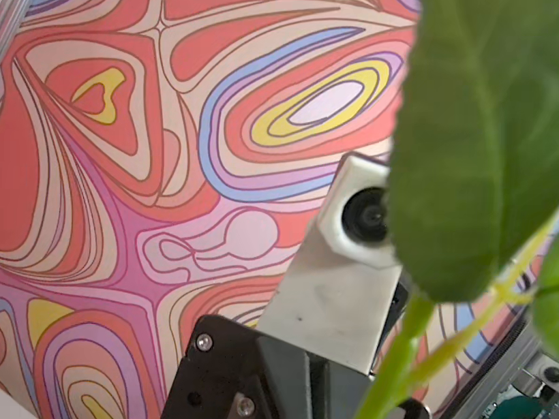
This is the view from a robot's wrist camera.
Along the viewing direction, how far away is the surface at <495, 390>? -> 782 mm.
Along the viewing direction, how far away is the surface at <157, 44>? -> 812 mm.
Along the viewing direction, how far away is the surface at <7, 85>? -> 819 mm.
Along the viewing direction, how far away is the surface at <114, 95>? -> 812 mm.
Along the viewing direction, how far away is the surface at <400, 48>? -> 806 mm.
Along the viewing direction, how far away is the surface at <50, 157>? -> 812 mm.
